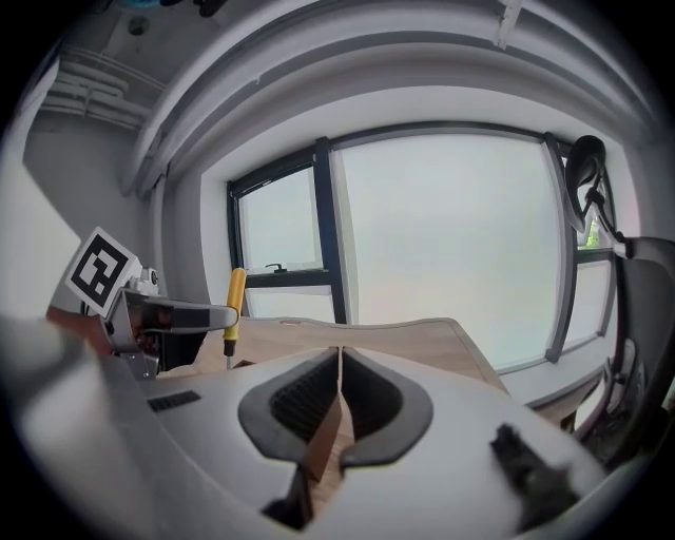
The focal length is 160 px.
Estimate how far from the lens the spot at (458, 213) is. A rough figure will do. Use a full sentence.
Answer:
The range from the camera to the spot at (458, 213) is 79 cm.
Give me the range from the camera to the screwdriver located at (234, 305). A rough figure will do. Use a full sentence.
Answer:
The depth of the screwdriver located at (234, 305) is 17 cm.
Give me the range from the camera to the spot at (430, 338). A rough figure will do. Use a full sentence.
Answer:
The distance between the camera and the spot at (430, 338) comes out to 43 cm.
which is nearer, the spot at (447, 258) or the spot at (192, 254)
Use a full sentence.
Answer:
Of the two, the spot at (447, 258) and the spot at (192, 254), the one nearest the camera is the spot at (447, 258).
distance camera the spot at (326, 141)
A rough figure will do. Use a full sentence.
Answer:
The image puts the spot at (326, 141) at a depth of 87 cm.
